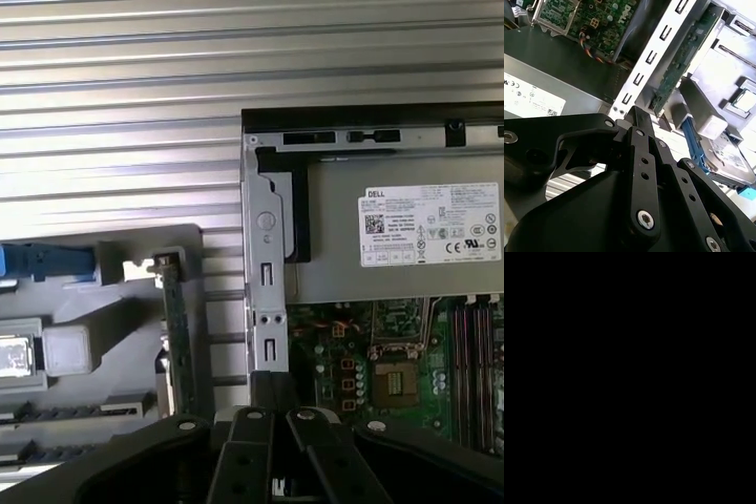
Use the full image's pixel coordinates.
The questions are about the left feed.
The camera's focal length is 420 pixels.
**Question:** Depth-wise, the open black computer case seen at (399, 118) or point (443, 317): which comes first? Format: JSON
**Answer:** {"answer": "open black computer case seen at (399, 118)"}

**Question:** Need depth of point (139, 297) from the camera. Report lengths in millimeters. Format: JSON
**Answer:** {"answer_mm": 368}

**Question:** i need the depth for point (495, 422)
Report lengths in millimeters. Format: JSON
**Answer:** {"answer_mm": 371}

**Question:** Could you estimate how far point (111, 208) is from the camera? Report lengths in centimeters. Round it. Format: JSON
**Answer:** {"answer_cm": 37}

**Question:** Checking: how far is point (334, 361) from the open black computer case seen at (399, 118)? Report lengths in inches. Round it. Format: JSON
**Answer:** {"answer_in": 9}

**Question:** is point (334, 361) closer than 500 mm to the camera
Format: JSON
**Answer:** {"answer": true}

